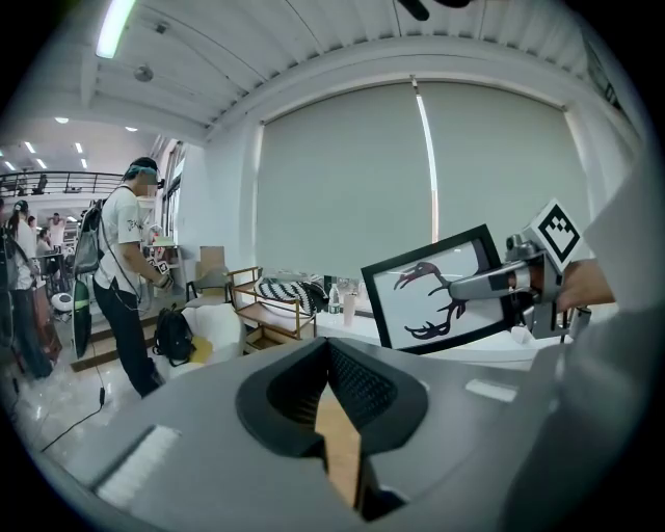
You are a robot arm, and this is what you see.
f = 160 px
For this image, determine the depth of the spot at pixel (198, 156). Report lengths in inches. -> 74.9
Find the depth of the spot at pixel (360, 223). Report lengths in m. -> 1.206
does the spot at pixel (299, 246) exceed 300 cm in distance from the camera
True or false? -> False.
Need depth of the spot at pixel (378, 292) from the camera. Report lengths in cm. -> 23.7
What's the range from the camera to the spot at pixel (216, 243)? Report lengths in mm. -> 1765
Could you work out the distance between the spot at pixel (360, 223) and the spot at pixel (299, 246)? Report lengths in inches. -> 23.8
